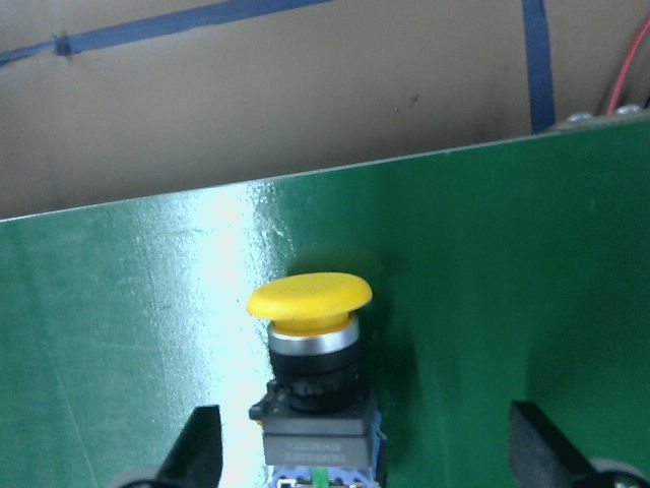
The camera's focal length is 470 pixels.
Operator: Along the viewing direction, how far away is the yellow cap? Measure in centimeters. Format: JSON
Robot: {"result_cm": 14.5}
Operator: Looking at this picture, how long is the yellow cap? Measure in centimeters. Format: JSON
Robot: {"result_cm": 3.9}
